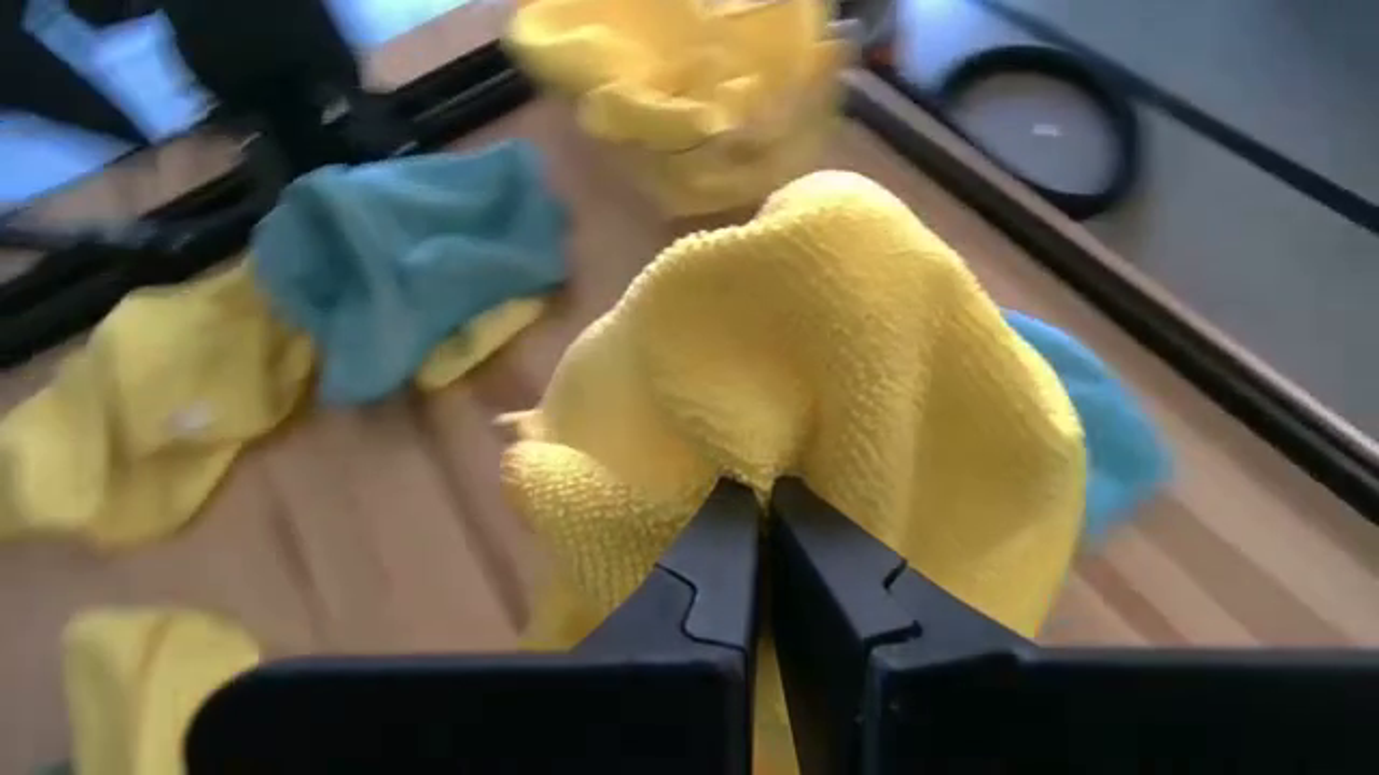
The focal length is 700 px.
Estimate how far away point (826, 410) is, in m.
0.11
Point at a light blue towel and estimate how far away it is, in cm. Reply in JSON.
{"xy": [404, 244], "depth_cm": 44.2}
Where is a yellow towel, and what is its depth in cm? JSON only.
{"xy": [184, 379], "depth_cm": 43.2}
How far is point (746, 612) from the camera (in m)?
0.07
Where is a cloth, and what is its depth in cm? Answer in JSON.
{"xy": [151, 657], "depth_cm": 35.2}
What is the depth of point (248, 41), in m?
0.46
